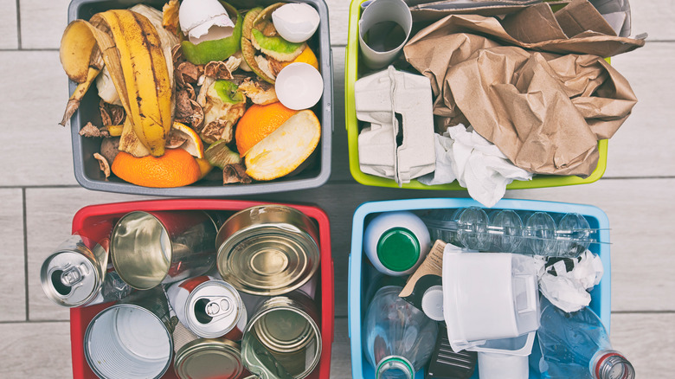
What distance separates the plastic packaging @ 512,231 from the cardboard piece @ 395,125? My estimate is 192 mm.
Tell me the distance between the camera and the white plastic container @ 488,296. It's roughly 482 mm from the lens.
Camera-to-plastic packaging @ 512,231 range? It's roughly 576 mm from the lens.
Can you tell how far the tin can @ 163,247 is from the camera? The depth is 504 mm.
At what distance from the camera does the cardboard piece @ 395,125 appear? It's about 516 mm away.
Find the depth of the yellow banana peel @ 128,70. Its depth is about 485 mm.
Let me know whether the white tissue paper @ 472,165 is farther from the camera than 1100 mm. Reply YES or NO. NO.
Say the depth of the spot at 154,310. Roughly 541 mm from the viewpoint.
